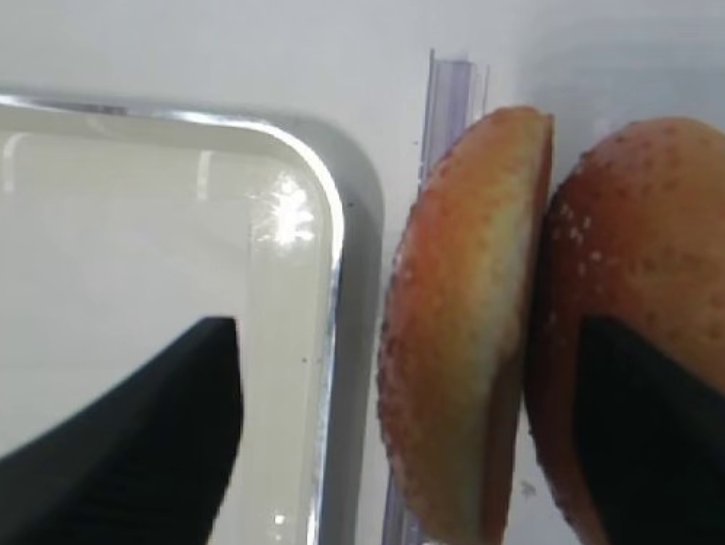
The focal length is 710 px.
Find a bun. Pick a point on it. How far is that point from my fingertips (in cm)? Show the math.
Where the fingertips would meet: at (407, 361), depth: about 12.2 cm
Bun: at (450, 378), depth: about 11.4 cm
Ahead = object depth - fingertip depth = 11.4 - 12.2 = -0.8 cm
Right of the fingertips: about 0.7 cm
Down from the fingertips: about 0.1 cm
Straight-line distance = sqrt(ahead^2 + right^2 + down^2) = sqrt((-0.8)^2 + 0.7^2 + 0.1^2) = 1.1 cm
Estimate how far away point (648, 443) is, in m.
0.091
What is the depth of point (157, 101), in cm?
22.0
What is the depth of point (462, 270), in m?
0.116
